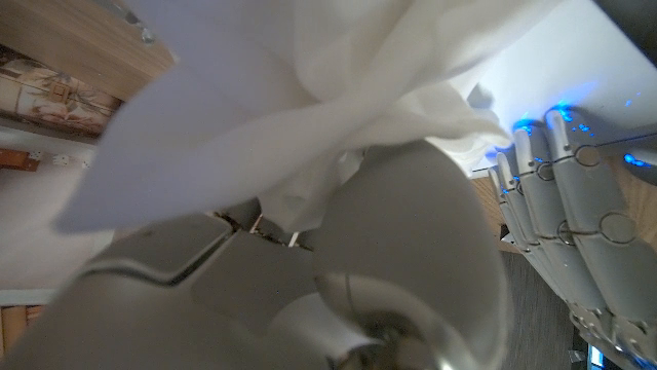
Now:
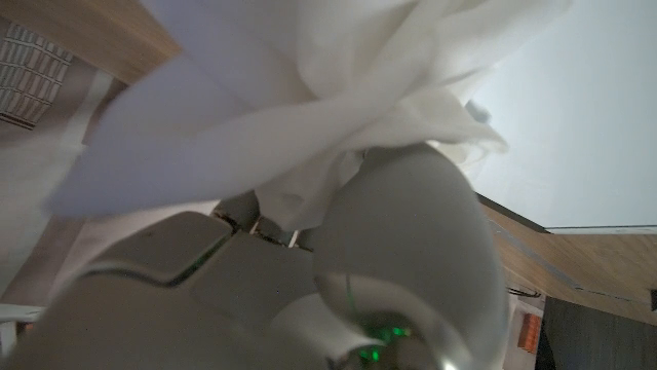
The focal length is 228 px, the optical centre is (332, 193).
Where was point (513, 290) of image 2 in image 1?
hidden
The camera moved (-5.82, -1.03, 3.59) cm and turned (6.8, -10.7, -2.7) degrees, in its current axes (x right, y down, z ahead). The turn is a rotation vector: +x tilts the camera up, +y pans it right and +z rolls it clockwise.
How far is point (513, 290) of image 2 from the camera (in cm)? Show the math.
Match in image 1: hidden, so can't triangulate
Depth by eye ~ 71.2 cm
